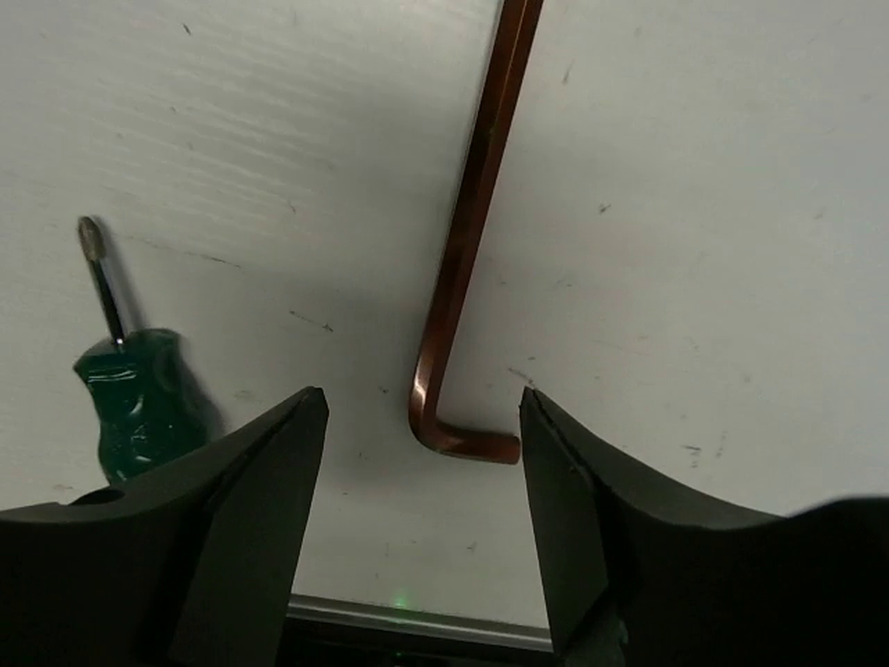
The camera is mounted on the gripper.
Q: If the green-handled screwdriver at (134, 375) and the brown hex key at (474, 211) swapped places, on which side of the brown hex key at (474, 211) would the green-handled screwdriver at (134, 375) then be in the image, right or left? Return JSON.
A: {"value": "right"}
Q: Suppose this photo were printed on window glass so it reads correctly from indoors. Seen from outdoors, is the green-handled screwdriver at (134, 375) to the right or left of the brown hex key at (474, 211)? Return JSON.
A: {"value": "right"}
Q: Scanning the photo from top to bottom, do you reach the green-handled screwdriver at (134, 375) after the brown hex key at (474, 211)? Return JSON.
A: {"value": "yes"}
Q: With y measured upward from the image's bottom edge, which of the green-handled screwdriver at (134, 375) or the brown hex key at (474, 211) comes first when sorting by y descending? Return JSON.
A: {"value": "the brown hex key"}
